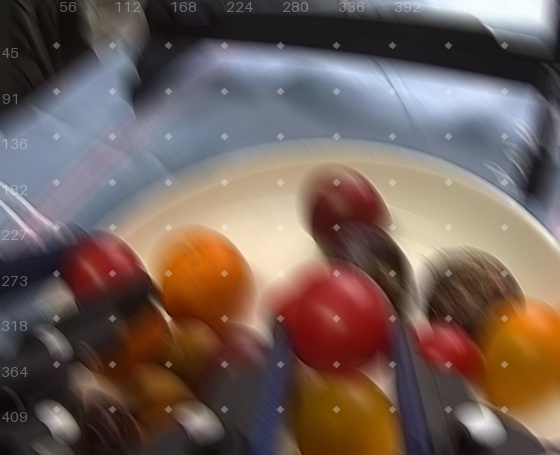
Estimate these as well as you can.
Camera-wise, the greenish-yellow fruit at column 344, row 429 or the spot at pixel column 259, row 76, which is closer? I'd say the greenish-yellow fruit at column 344, row 429.
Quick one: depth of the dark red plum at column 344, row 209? Close to 21.8 centimetres.
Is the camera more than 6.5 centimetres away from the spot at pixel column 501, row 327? yes
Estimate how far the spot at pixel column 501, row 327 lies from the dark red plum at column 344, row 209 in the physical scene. approx 9.0 centimetres
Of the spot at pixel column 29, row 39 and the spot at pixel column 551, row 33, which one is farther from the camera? Probably the spot at pixel column 29, row 39.
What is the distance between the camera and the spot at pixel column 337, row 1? I'd estimate 45.8 centimetres.
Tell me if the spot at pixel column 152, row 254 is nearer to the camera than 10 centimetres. no
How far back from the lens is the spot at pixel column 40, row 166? Maybe 36.9 centimetres.
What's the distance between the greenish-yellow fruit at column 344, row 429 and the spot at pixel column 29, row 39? My estimate is 202.0 centimetres.
